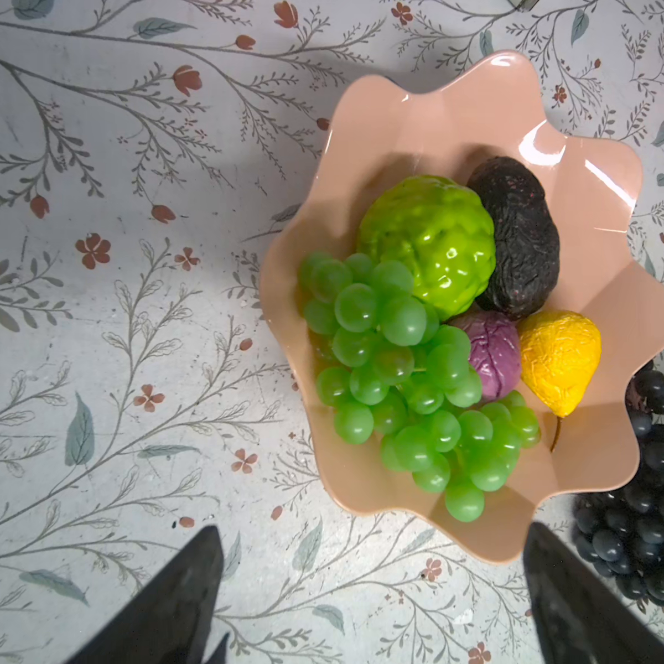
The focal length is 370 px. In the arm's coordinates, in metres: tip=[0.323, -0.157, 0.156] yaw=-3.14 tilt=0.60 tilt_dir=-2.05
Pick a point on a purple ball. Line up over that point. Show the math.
Purple ball: at (490, 330)
Going straight down, the gripper lands at: (314, 462)
Gap right in the picture ≈ 0.099 m
Gap up in the picture ≈ 0.059 m
Picture right, in the arm's axes = (cos(yaw), sin(yaw)) = (cos(-3.14), sin(-3.14)) = (-1.000, -0.002)
Picture up, in the arm's axes = (-sin(yaw), cos(yaw)) = (0.002, -1.000)
Move = gap right * picture right + gap up * picture up = 0.099 * (-1.000, -0.002) + 0.059 * (0.002, -1.000) = (-0.099, -0.059) m
Goal = tip + move = (0.323, -0.157) + (-0.099, -0.059) = (0.224, -0.216) m
Length of the move = sqrt((-0.099)^2 + (-0.059)^2) = 0.115 m
Lined up to begin with (within 0.02 m)? 0.115 >= 0.02, so no
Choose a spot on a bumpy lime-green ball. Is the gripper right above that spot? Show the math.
Bumpy lime-green ball: at (428, 222)
Going straight down, the gripper lands at: (314, 462)
Gap right in the picture ≈ 0.050 m
Gap up in the picture ≈ 0.104 m
Picture right, in the arm's axes = (cos(yaw), sin(yaw)) = (cos(-3.14), sin(-3.14)) = (-1.000, -0.002)
Picture up, in the arm's axes = (-sin(yaw), cos(yaw)) = (0.002, -1.000)
Move = gap right * picture right + gap up * picture up = 0.050 * (-1.000, -0.002) + 0.104 * (0.002, -1.000) = (-0.050, -0.104) m
Goal = tip + move = (0.323, -0.157) + (-0.050, -0.104) = (0.273, -0.261) m
Length of the move = sqrt((-0.050)^2 + (-0.104)^2) = 0.115 m
Lined up (within 0.02 m)? 0.115 >= 0.02, so no
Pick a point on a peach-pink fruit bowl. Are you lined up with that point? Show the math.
Peach-pink fruit bowl: at (398, 134)
Going straight down, the gripper lands at: (314, 462)
Gap right in the picture ≈ 0.047 m
Gap up in the picture ≈ 0.158 m
Picture right, in the arm's axes = (cos(yaw), sin(yaw)) = (cos(-3.14), sin(-3.14)) = (-1.000, -0.002)
Picture up, in the arm's axes = (-sin(yaw), cos(yaw)) = (0.002, -1.000)
Move = gap right * picture right + gap up * picture up = 0.047 * (-1.000, -0.002) + 0.158 * (0.002, -1.000) = (-0.047, -0.158) m
Goal = tip + move = (0.323, -0.157) + (-0.047, -0.158) = (0.276, -0.315) m
Length of the move = sqrt((-0.047)^2 + (-0.158)^2) = 0.165 m
Lined up (within 0.02 m)? 0.165 >= 0.02, so no
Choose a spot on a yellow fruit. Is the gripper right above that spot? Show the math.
Yellow fruit: at (560, 335)
Going straight down, the gripper lands at: (314, 462)
Gap right in the picture ≈ 0.144 m
Gap up in the picture ≈ 0.056 m
Picture right, in the arm's axes = (cos(yaw), sin(yaw)) = (cos(-3.14), sin(-3.14)) = (-1.000, -0.002)
Picture up, in the arm's axes = (-sin(yaw), cos(yaw)) = (0.002, -1.000)
Move = gap right * picture right + gap up * picture up = 0.144 * (-1.000, -0.002) + 0.056 * (0.002, -1.000) = (-0.144, -0.056) m
Goal = tip + move = (0.323, -0.157) + (-0.144, -0.056) = (0.179, -0.213) m
Length of the move = sqrt((-0.144)^2 + (-0.056)^2) = 0.155 m
Lined up (within 0.02 m)? 0.155 >= 0.02, so no
